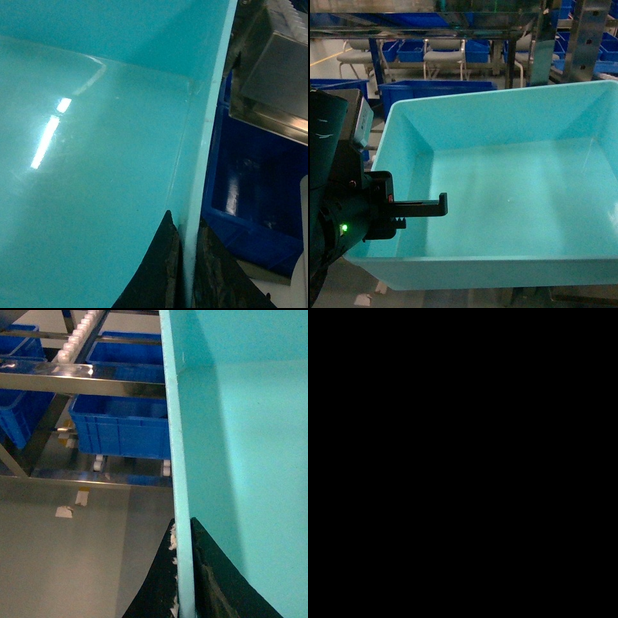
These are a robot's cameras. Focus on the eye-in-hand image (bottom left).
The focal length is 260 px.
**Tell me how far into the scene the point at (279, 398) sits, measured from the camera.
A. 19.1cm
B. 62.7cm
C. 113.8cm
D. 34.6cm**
A

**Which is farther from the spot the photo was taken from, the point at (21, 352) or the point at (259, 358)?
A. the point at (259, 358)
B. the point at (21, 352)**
B

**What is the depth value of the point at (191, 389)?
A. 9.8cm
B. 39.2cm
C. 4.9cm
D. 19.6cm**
D

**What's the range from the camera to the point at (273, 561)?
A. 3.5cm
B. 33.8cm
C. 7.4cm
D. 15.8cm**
D

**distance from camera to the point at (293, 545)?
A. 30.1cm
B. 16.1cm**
B

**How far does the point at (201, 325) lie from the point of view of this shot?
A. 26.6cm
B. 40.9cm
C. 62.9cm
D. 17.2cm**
D

